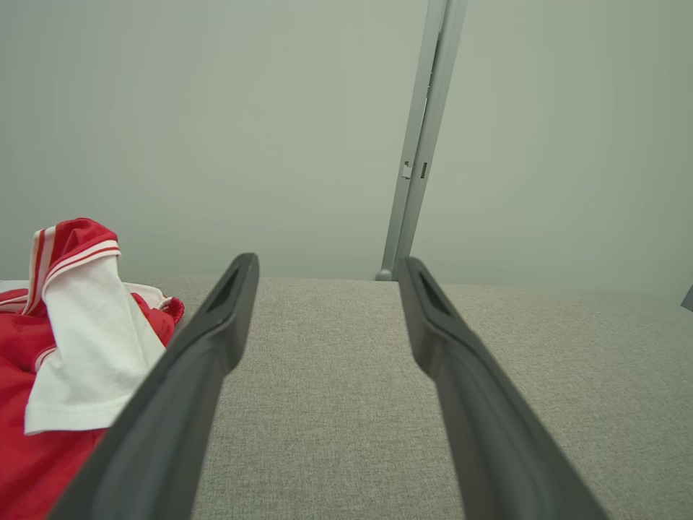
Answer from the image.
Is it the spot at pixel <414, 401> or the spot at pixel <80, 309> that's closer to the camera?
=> the spot at pixel <80, 309>
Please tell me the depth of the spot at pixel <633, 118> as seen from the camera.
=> roughly 77.5 centimetres
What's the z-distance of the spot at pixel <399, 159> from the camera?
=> roughly 71.5 centimetres
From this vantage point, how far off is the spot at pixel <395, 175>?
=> roughly 72.9 centimetres
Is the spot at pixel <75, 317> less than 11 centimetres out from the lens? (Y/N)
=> N
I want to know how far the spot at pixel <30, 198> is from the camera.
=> roughly 52.8 centimetres
